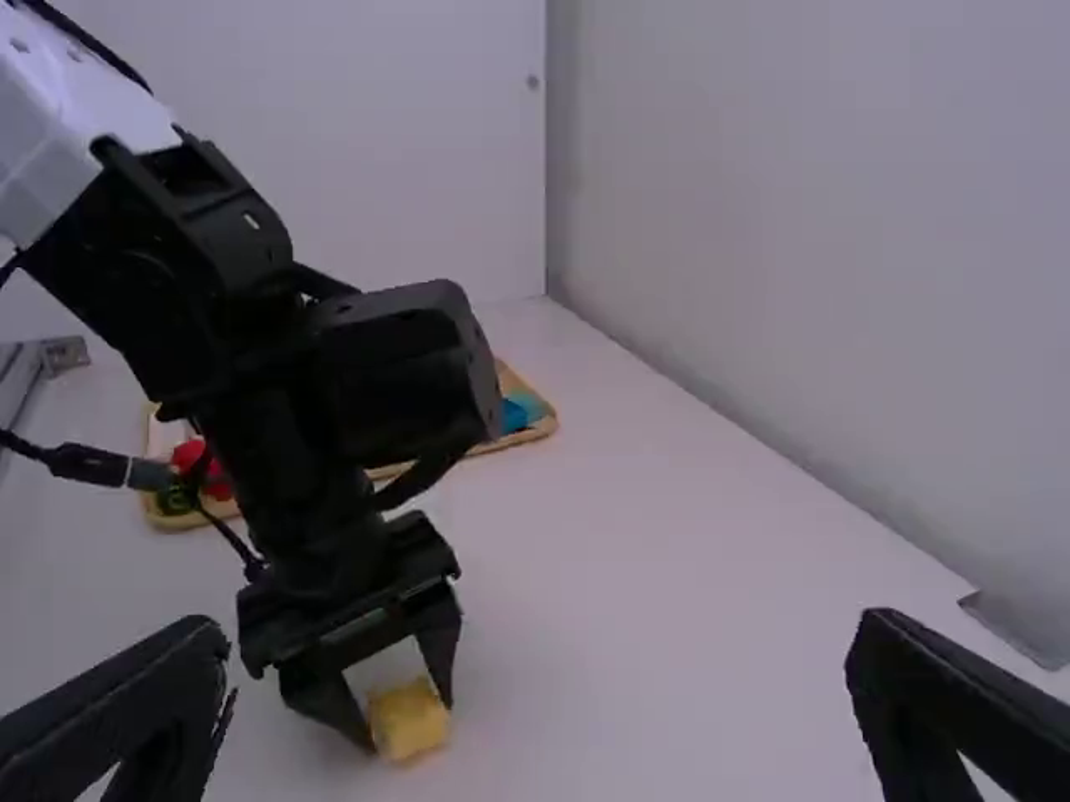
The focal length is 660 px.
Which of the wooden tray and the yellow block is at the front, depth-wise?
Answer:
Should be the yellow block.
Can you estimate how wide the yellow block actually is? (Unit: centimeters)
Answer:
Somewhere near 3.7 cm.
